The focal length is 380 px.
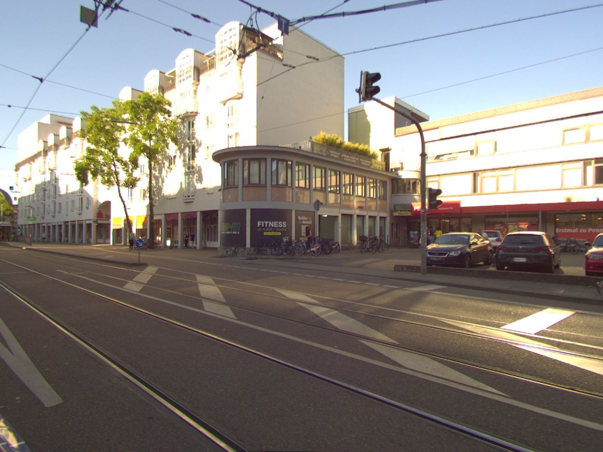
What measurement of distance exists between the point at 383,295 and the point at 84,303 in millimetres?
10376

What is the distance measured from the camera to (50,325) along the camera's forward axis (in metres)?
8.65

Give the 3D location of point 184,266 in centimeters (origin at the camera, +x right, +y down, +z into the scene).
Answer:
(-1097, 368, 3457)

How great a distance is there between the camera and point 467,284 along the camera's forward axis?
1471 centimetres

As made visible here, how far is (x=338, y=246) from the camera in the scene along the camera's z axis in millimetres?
27478

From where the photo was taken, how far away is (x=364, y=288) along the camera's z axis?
16.5 metres

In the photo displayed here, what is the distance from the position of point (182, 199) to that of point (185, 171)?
2.66 m

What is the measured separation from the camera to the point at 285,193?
78.1ft

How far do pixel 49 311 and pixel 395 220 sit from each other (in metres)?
27.9

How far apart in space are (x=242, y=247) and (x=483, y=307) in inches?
576

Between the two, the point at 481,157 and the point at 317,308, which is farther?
the point at 481,157

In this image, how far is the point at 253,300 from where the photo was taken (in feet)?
42.9

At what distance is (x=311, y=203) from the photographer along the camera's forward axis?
25363mm

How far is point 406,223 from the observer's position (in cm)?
3309

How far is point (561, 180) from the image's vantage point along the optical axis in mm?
27585

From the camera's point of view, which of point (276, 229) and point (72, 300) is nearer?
point (72, 300)

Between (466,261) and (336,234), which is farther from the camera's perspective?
(336,234)

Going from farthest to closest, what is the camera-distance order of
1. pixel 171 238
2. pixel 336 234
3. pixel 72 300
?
pixel 171 238 > pixel 336 234 > pixel 72 300

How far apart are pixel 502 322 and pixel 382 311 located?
3037mm

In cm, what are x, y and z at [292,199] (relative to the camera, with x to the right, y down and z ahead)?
(-58, -165, 2392)

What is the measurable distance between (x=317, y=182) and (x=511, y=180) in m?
15.3

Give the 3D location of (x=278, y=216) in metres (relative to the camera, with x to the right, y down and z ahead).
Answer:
(-1.46, -0.56, 23.26)

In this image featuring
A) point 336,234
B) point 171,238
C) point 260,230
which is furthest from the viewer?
point 171,238
